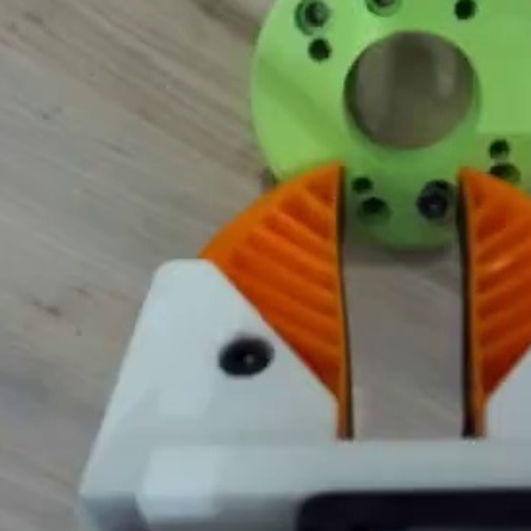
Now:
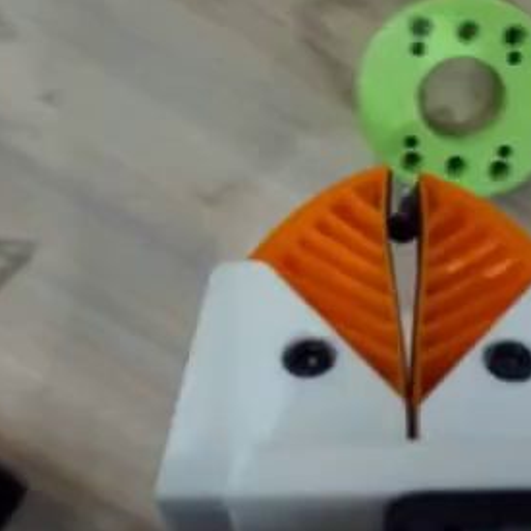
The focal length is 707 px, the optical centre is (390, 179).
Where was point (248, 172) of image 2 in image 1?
[105, 270]
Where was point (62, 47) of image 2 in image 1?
out of view
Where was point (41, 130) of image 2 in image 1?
out of view
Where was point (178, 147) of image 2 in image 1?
out of view
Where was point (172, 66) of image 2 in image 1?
out of view
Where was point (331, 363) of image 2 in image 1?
on the gripper
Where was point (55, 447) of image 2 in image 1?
out of view
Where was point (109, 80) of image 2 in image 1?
out of view
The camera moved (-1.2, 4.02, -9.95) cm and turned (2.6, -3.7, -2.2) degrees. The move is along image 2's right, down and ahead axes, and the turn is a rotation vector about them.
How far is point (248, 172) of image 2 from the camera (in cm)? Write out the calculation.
Match in image 1: (105, 270)
Lens distortion: small
Without the rotation = (105, 270) rotated by (-2.6, 3.7, 2.2) degrees = (151, 290)
Parallax in y = 290 − 172 = 118 px
Pixels from centre = 290 − 179 = 111 px
Depth = (focal length × move down − pixels from centre × move ahead) / parallax = (707 × 4.02 − 111 × (-9.95)) / 118 = (2842.14 − (-1104.45)) / 118 = 3946.59 / 118 = 33.4 cm
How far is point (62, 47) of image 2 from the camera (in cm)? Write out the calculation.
Match in image 1: out of view, so can't triangulate
Depth ≈ 32.5 cm
